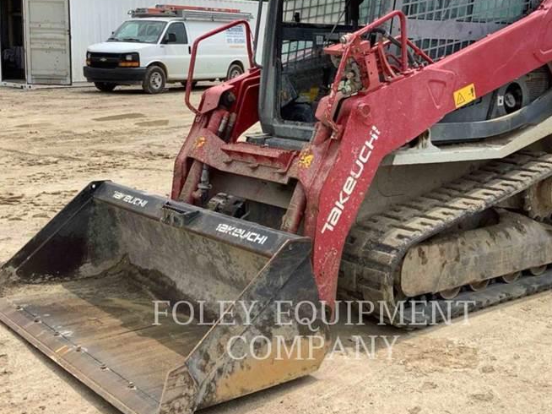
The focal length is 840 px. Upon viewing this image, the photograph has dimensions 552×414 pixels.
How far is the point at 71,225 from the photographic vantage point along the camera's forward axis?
5538 mm

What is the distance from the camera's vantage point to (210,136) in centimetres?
559

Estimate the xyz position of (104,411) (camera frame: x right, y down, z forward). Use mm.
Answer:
(-791, 937, 3935)

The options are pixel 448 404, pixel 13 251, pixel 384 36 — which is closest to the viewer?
pixel 448 404

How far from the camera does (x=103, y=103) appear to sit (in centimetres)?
1832

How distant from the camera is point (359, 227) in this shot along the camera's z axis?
4889 mm

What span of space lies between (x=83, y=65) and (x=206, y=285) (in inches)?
714

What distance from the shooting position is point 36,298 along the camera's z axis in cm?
521

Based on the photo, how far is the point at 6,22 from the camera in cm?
2315

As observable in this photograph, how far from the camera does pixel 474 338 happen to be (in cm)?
480

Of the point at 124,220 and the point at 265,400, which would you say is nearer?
the point at 265,400

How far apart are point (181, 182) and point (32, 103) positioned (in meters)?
13.7

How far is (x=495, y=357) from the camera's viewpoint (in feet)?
14.9

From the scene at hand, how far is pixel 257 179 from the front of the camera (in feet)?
16.9

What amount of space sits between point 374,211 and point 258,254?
112 centimetres

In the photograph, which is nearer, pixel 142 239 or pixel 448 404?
pixel 448 404

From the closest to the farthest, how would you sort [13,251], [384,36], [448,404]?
[448,404]
[384,36]
[13,251]

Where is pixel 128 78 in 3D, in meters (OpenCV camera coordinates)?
(-3.52, -3.06, 19.98)

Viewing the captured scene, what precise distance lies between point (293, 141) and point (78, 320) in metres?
1.73

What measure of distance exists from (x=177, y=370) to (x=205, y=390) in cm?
17

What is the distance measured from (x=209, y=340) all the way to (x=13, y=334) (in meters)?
1.64

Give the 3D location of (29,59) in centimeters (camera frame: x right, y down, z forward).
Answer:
(-651, -390, 2215)

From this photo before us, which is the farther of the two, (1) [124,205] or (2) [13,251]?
(2) [13,251]
